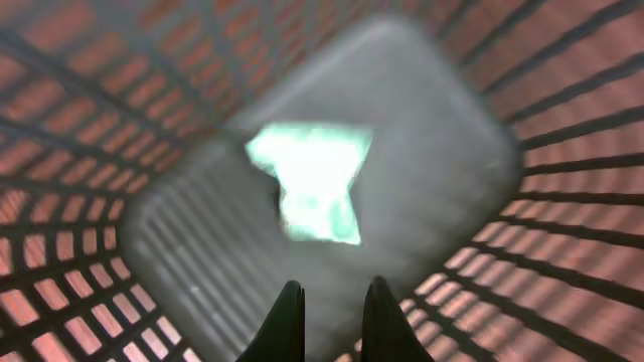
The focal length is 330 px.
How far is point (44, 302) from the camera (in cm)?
20.2
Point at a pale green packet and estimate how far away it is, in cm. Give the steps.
Location: (309, 154)
Endpoints: (303, 241), (310, 122)
Size in pixels = √((310 − 303)² + (241 − 122)²) = 119 px
True size ≈ 11.4 cm
Depth = focal length × true size / size in pixels = 330 × 11.4 / 119 = 31.6 cm
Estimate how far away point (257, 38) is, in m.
0.23
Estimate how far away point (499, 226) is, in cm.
28.5
